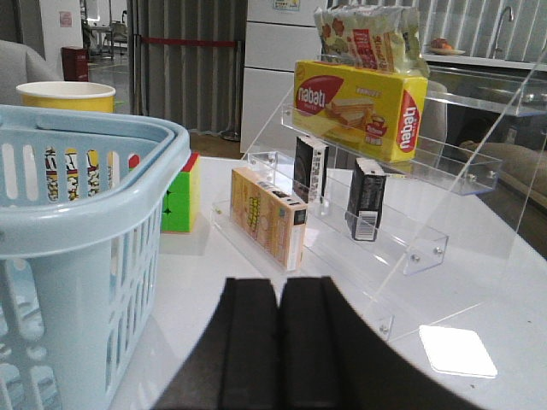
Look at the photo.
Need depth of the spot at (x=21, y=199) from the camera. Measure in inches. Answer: Its depth is about 15.8 in.
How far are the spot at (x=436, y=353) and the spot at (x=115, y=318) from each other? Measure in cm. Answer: 29.1 cm
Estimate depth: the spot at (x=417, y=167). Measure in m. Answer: Around 0.457 m.
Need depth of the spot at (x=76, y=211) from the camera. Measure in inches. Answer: I'd say 7.7 in.
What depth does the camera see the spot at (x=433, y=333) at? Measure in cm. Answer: It's roughly 42.5 cm from the lens.
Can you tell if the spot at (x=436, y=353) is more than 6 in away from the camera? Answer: yes
